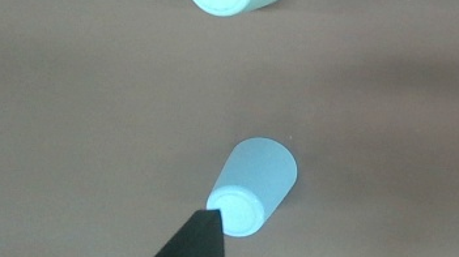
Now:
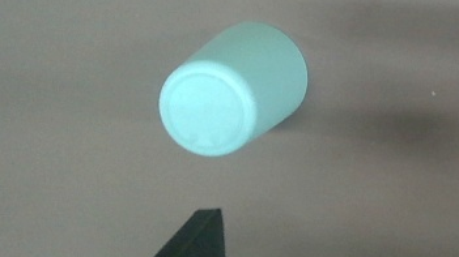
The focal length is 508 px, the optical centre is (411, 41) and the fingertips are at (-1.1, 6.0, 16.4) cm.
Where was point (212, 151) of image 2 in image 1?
[224, 12]
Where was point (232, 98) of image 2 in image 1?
out of view
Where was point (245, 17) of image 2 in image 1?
out of view
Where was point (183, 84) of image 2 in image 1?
out of view
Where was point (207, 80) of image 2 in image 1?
out of view
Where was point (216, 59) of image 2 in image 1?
out of view
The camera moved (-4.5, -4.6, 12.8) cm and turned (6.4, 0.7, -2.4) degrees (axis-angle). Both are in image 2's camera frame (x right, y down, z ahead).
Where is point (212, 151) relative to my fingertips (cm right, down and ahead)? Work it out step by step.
In image 1: (224, 12)
Lens distortion: small
Without the rotation = (224, 12) rotated by (-6.4, -0.7, 2.4) degrees = (217, 61)
Shift in y = 61 − 151 = -90 px
Pixels from centre = 61 − 41 = 20 px
Depth = (focal length × move down − pixels from centre × move ahead) / shift = (508 × (-4.6) − 20 × 12.8) / (-90) = (-2336.8 − 256) / (-90) = -2592.8 / (-90) = 28.8 cm
Right of the camera ≈ -11.4 cm
Down from the camera ≈ 6.4 cm
Offset = (right, down, depth) − fingertips = (-11.4, 6.4, 28.8) − (-1.1, 6.0, 16.4) = (-10.3, 0.4, 12.4) cm
Between the fingers? no
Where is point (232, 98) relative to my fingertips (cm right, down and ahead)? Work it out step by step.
In image 1: out of view, so can't triangulate
Depth ≈ 27.6 cm
Right of the camera = (x − centre x) × depth / focal length = (232 − 411) × 27.6 / 508 = -9.7 cm
Down from the camera = (y − centre y) × depth / focal length = (98 − 41) × 27.6 / 508 = 3.1 cm
Offset = (right, down, depth) − fingertips = (-9.7, 3.1, 27.6) − (-1.1, 6.0, 16.4) = (-8.6, -2.9, 11.2) cm
Between the fingers? no
